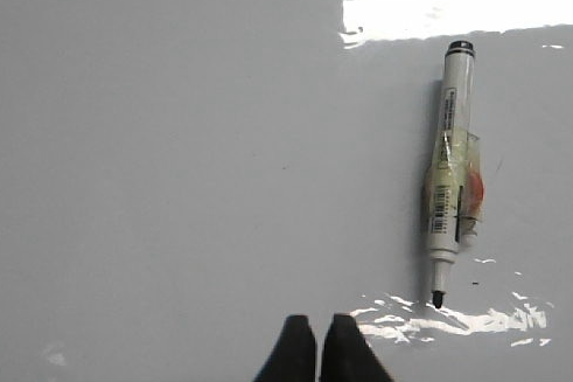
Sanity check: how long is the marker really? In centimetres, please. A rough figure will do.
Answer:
14 cm
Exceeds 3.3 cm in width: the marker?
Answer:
No
